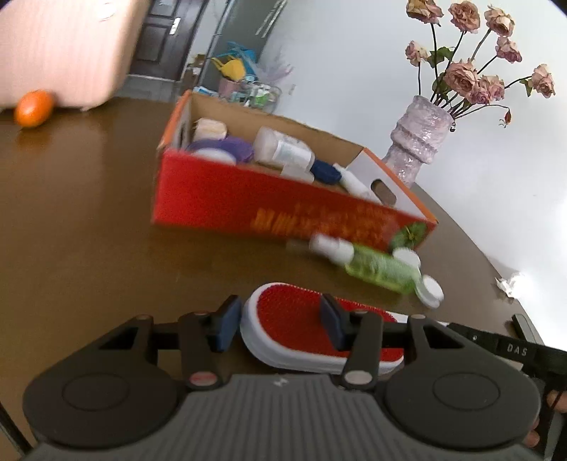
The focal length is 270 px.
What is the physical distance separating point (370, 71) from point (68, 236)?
4.402 feet

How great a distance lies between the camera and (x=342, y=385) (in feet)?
0.190

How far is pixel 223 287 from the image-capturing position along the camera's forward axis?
0.637 ft

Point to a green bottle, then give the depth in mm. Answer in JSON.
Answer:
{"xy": [379, 268], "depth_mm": 250}

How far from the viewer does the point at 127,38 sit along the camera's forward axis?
10.88 inches

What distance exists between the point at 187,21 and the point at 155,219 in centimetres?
463.6

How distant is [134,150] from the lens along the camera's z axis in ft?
0.940

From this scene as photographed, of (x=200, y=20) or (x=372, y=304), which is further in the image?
(x=200, y=20)

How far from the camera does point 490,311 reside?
350mm

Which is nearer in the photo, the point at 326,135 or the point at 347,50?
the point at 326,135

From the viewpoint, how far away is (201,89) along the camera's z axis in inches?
95.60

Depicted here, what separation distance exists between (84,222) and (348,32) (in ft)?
5.446

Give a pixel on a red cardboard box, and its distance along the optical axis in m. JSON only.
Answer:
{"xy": [269, 199], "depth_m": 0.220}

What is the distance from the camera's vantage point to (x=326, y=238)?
254 mm

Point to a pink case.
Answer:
[64, 50]

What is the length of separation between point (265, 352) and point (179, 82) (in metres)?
4.724

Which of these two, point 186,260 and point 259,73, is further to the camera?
point 259,73

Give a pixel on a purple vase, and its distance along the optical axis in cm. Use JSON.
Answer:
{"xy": [418, 138], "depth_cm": 56.2}

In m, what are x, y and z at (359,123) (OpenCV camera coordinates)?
(0.358, -0.526, 1.121)

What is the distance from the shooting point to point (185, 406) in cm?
4.7

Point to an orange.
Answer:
(34, 108)

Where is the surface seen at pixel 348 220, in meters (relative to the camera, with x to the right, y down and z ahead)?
(0.066, -0.016, 0.260)

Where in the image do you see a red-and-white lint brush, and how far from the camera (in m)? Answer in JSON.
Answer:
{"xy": [294, 333], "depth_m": 0.130}
